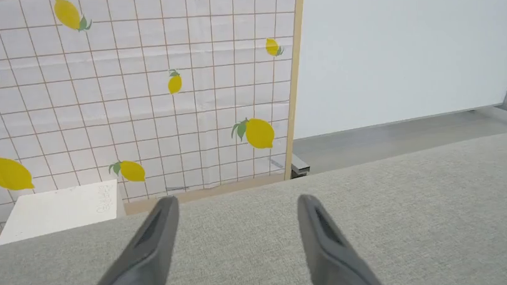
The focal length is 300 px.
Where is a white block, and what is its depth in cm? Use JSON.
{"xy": [59, 210], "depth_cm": 64.7}
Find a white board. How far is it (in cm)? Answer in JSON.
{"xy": [415, 40], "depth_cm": 101.4}
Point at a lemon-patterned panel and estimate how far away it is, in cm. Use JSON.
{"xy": [47, 83], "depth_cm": 59.8}
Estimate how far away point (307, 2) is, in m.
0.84
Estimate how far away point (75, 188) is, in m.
0.71
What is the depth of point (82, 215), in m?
0.62
